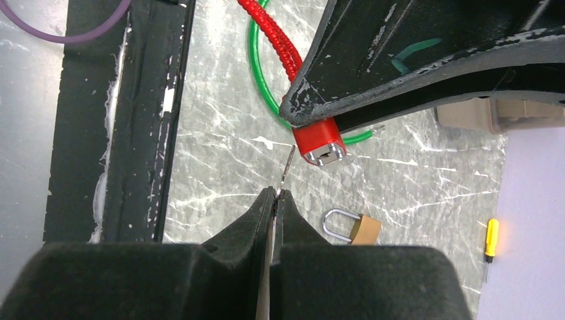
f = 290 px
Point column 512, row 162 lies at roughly 65 centimeters from the camera.
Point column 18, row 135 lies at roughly 31 centimeters from the camera.
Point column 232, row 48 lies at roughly 39 centimeters from the camera.
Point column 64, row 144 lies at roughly 32 centimeters from the camera.
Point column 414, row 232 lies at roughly 57 centimeters from the camera.
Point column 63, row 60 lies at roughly 31 centimeters from the camera.
